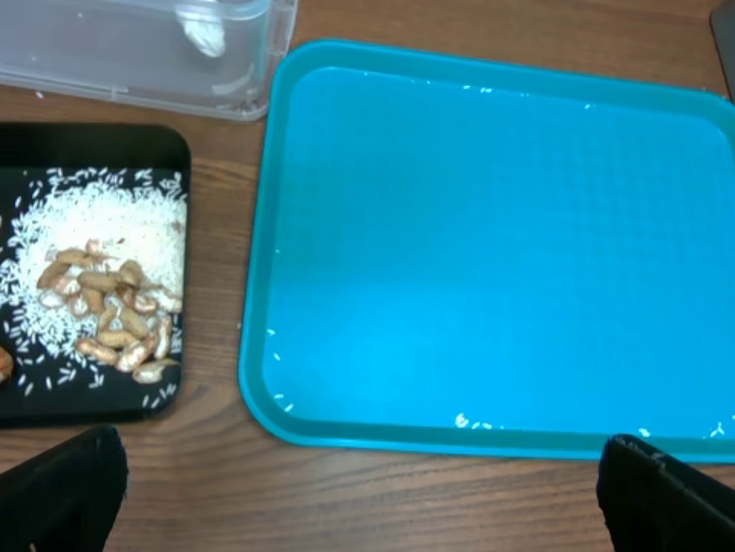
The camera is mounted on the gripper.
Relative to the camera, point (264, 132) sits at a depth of fifteen inches.
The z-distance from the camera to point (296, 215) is fourteen inches.
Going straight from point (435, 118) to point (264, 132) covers five inches.
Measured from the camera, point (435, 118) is sixteen inches away.
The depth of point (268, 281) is thirteen inches.
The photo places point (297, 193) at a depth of fourteen inches.
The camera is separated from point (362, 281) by fourteen inches.
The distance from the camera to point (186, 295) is thirteen inches.
